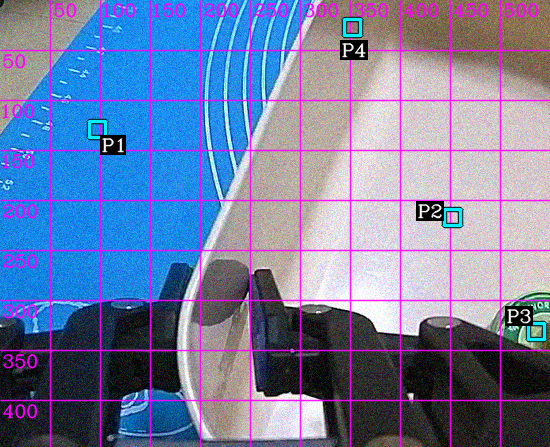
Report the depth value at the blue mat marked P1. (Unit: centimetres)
27.4

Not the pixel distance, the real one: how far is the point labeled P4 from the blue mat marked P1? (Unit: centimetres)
13.5

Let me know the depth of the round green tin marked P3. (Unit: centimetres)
21.1

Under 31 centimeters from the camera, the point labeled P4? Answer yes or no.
yes

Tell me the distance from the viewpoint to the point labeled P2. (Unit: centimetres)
26.0

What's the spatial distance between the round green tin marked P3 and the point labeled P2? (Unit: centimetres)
7.0

